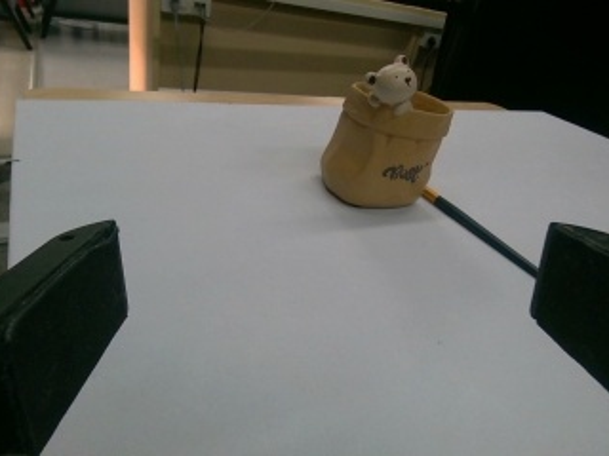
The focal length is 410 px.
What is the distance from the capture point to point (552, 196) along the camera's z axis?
41.0cm

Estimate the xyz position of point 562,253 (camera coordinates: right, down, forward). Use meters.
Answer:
(0.053, 0.005, 0.088)

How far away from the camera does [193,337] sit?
0.18m

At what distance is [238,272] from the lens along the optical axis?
22.0cm

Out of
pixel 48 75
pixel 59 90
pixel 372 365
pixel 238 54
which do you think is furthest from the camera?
pixel 48 75

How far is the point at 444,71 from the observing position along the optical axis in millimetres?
1587

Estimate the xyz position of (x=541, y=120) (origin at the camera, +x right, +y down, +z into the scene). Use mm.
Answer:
(381, -174, 680)

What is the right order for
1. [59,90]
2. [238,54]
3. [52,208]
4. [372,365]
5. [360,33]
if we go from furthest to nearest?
[360,33], [238,54], [59,90], [52,208], [372,365]

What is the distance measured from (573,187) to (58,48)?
3.41 m

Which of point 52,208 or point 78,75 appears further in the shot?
point 78,75

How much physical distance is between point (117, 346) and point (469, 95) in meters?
1.62

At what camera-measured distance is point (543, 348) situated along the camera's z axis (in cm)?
22.1

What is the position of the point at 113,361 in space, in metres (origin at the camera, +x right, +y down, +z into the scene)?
(-0.076, 0.053, 0.159)

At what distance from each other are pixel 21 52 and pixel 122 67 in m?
0.65

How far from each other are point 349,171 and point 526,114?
1.768 ft

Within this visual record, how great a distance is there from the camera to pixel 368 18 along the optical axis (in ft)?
5.58

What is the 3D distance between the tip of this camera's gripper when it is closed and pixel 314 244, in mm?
144

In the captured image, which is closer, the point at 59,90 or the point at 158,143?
the point at 158,143

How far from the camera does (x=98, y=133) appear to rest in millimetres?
323

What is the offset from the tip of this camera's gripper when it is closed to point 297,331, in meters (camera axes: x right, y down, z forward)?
(-0.008, 0.042, 0.081)

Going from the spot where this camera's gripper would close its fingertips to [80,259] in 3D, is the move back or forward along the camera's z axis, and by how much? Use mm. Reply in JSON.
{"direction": "back", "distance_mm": 38}

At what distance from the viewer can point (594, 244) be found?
0.264ft

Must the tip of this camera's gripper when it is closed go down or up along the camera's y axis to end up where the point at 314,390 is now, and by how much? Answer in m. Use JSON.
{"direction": "down", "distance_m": 0.060}

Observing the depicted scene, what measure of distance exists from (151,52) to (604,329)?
1.64 m

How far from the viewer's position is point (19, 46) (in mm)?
2732

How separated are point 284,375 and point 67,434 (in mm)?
81
